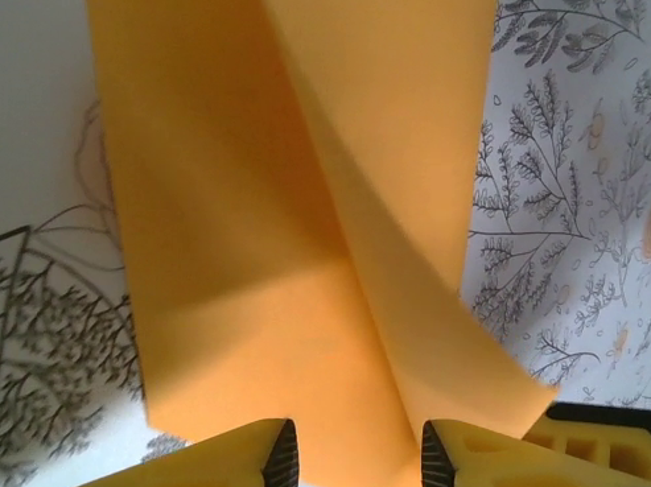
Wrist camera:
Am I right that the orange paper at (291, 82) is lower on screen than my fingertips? No.
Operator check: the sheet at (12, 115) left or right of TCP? Hmm, left.
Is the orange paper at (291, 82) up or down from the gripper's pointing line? The gripper should go up.
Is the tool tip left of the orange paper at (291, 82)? No
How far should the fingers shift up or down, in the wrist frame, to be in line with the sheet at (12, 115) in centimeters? Should be 5.8 cm up.
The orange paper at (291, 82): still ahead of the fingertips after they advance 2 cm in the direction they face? Yes
